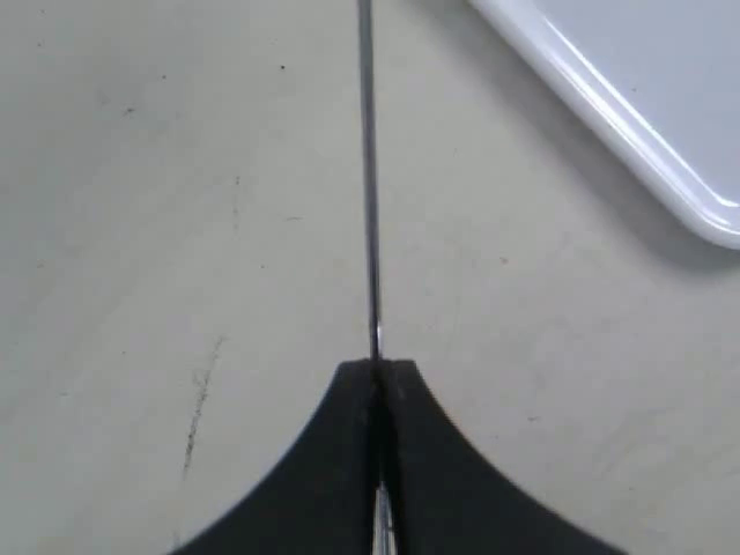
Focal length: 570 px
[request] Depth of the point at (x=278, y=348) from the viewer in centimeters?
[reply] 24.9
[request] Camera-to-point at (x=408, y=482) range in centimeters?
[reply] 7.3
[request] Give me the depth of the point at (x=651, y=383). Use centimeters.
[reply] 22.4
